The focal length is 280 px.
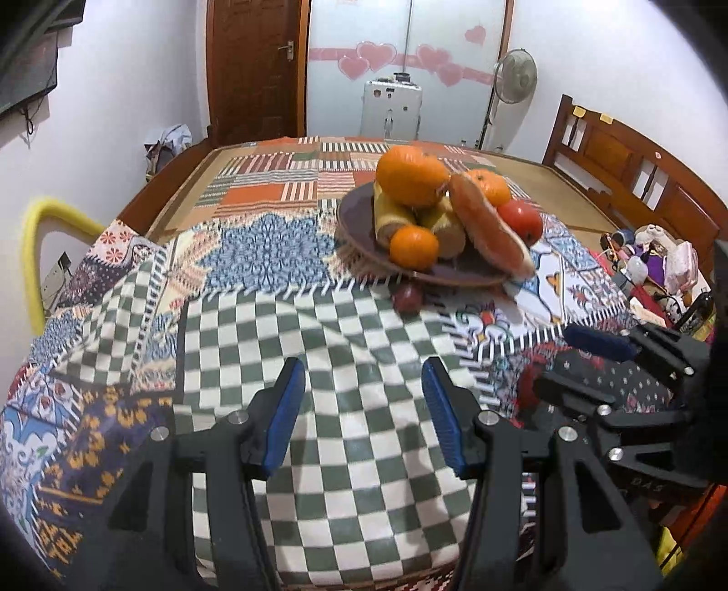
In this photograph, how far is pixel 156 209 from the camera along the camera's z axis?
60.5cm

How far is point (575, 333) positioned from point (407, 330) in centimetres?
12.4

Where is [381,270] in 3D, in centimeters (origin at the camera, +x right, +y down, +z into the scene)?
(1.4, -2.0, 23.9)

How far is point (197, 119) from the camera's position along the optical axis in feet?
6.162

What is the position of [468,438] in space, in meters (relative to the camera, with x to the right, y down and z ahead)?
(0.030, 0.043, 0.070)

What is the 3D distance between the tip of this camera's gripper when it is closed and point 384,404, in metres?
0.035

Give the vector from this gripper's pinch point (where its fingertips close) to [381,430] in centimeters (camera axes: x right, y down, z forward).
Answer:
(1.0, 4.1, 1.1)

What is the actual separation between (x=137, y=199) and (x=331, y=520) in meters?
0.772

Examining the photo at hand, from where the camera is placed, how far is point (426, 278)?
0.647ft

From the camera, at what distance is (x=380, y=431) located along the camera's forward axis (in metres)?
0.141

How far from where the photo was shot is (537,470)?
0.061m

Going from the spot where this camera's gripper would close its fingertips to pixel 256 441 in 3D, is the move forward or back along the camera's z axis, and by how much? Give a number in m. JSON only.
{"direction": "back", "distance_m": 0.062}

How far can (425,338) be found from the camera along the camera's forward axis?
18.9 cm

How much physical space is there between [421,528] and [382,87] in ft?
6.093

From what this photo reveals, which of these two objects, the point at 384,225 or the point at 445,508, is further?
the point at 384,225

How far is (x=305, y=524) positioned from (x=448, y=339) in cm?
15.0

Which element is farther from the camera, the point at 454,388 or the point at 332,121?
the point at 332,121

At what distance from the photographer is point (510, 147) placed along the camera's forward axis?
174.0 centimetres

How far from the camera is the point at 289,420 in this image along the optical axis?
0.090m

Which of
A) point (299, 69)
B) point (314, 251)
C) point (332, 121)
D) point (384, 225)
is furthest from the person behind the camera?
point (332, 121)

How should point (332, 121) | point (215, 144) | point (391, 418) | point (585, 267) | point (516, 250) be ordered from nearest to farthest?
point (391, 418) < point (516, 250) < point (585, 267) < point (215, 144) < point (332, 121)

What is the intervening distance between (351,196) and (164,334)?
223 mm

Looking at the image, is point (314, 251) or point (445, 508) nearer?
point (445, 508)

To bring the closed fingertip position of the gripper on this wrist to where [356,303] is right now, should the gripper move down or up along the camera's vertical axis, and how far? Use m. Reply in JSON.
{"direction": "up", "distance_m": 0.027}

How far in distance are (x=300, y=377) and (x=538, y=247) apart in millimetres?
311

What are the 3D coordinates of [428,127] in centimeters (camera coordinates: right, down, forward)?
(49.9, -131.1, 188.3)

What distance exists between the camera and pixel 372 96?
1402 millimetres
